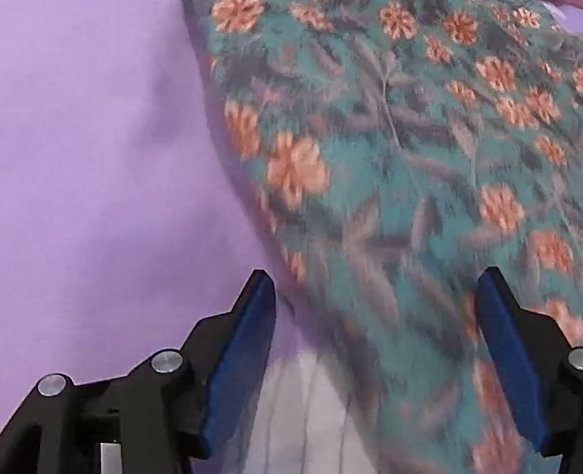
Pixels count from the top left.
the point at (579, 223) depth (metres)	0.13
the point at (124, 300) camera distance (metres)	0.11
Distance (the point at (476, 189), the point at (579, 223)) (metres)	0.05
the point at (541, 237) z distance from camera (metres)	0.13
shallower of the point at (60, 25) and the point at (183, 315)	point at (183, 315)
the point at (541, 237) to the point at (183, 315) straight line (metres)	0.12
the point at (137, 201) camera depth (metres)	0.13
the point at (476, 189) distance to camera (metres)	0.13
